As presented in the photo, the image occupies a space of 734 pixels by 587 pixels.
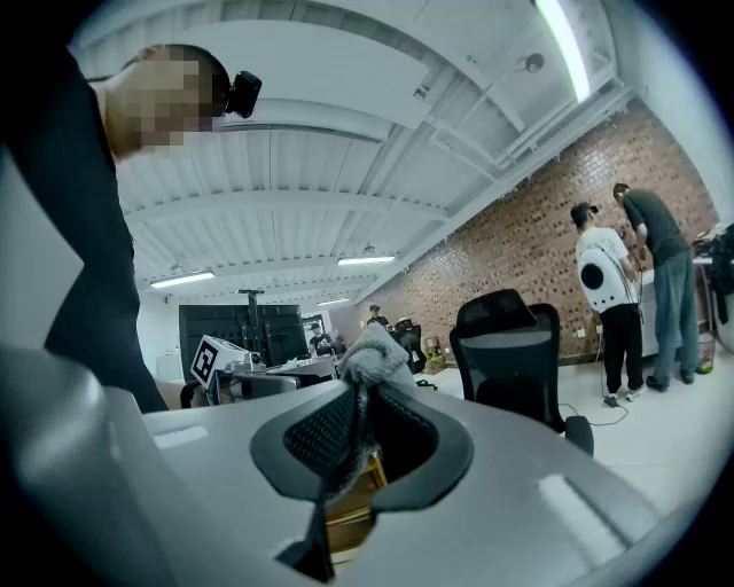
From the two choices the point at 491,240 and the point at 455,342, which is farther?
the point at 491,240

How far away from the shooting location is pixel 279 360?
5.041ft

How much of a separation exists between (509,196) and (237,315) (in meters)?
3.636

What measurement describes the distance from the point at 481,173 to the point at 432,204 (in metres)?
0.938

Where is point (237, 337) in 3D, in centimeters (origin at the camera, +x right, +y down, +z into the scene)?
(-111.4, 38.2, 127.0)

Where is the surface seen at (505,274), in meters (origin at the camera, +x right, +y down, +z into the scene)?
(2.035, -0.277, 2.167)

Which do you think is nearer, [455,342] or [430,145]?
[455,342]

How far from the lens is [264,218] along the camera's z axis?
2048mm

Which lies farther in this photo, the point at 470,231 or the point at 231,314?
the point at 470,231

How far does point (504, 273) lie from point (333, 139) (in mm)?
2765

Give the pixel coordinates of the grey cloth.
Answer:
(371, 358)

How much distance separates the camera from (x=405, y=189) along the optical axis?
2171 millimetres

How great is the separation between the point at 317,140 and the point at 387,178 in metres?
1.011

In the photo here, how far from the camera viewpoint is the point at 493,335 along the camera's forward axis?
0.681 metres

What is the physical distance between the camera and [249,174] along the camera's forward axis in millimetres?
1380

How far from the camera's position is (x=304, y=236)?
271.2cm

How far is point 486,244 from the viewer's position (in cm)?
236.3

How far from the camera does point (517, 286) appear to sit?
2010mm
